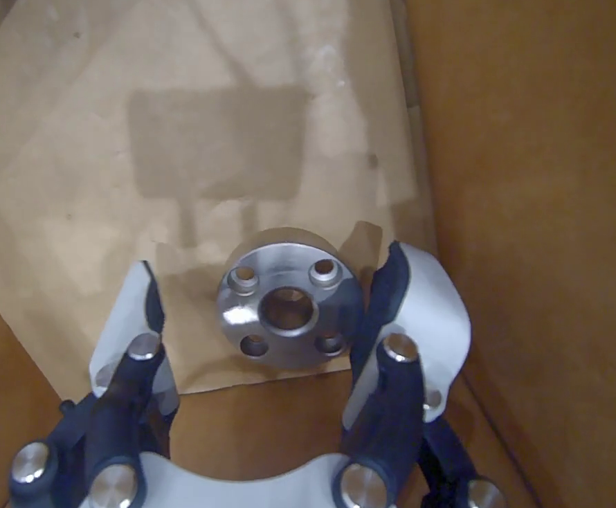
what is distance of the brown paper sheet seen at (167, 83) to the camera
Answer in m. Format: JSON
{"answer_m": 0.114}
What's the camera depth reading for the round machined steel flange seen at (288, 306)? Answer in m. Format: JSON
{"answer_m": 0.137}
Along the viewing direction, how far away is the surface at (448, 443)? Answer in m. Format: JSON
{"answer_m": 0.082}
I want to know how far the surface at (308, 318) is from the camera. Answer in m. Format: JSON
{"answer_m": 0.135}
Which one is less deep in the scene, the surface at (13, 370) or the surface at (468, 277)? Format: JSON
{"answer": "surface at (468, 277)"}
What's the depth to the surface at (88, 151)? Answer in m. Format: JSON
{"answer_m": 0.122}
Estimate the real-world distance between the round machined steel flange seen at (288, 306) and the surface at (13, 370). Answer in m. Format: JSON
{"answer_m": 0.162}
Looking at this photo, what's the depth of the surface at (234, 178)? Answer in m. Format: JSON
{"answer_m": 0.129}
